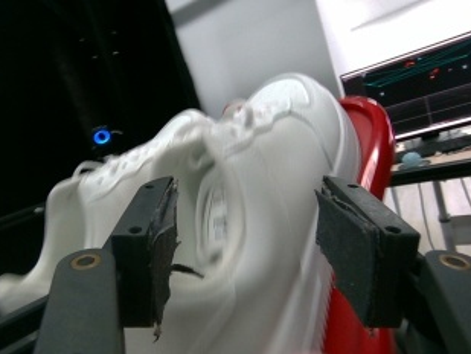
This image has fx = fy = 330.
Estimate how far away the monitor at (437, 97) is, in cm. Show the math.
Actual span ≈ 35.5 cm
Endpoints: (422, 48), (448, 128)
Apparent span = √((448 − 422)² + (128 − 48)²) = 84 px
Depth = focal length × actual span ÷ apparent span = 330 × 35.5 ÷ 84 = 139.5 cm
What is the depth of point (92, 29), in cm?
151.3
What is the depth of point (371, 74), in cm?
145.4
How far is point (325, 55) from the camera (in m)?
1.53
